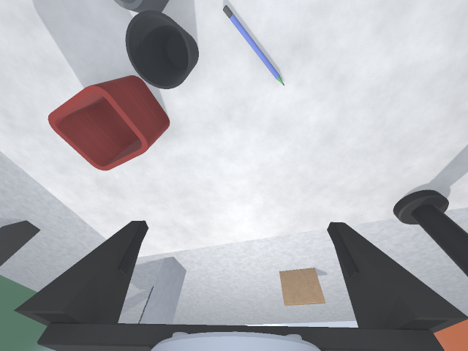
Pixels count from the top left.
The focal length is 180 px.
<question>How far would my fingertips travel in a straight line to get to the cup at (160, 49) in centimeters?</question>
<answer>The Euclidean distance from the gripper fingertips to the cup at (160, 49) is 25.5cm.</answer>
<question>Quick one: fingertip distance to the bin at (104, 124) in centimeters?</question>
<answer>The bin at (104, 124) sits 32.1cm from the gripper's fingertips.</answer>
<question>How far apart sideways are the gripper tips and the pen at (251, 43), and in what direction in centimeters?</question>
<answer>Measured sideways from the fingers, the position of the pen at (251, 43) is 1.9cm right.</answer>
<question>Distance-wise, which is closer to the fingertips: the spot at pixel (429, 48) or the spot at pixel (216, 71)?</question>
<answer>Of the spot at pixel (429, 48) and the spot at pixel (216, 71), the fingers are closer to the spot at pixel (216, 71).</answer>
<question>Ignoring left-right and up-down, how far ahead of the fingers along the approach axis is the pen at (251, 43) in centimeters?</question>
<answer>Moving straight along its axis, the tool tip reaches the level of the pen at (251, 43) after 23.0cm.</answer>
